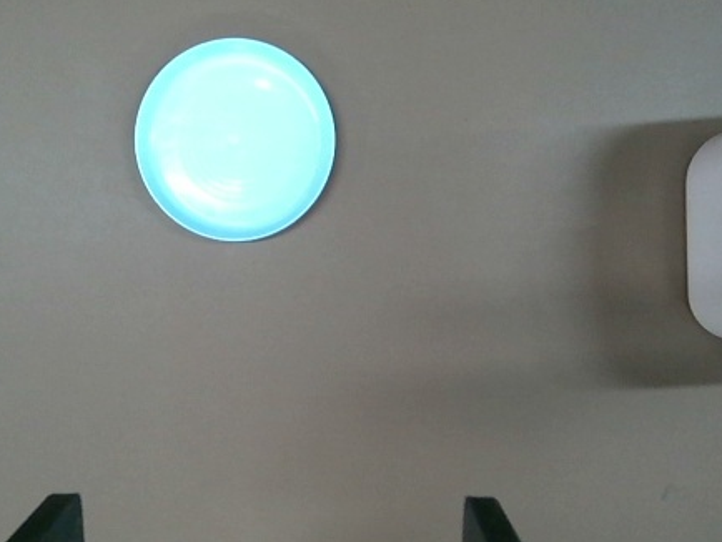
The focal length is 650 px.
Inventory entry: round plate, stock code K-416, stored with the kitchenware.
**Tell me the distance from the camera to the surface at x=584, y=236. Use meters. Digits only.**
0.641

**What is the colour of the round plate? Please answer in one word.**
Blue

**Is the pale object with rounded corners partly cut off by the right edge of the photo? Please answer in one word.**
Yes

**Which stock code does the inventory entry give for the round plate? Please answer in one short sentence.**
The stock code given for the round plate is K-416.

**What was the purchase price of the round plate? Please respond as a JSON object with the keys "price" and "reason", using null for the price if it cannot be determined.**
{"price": null, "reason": "The purchase price of the plate cannot be determined from the photo."}

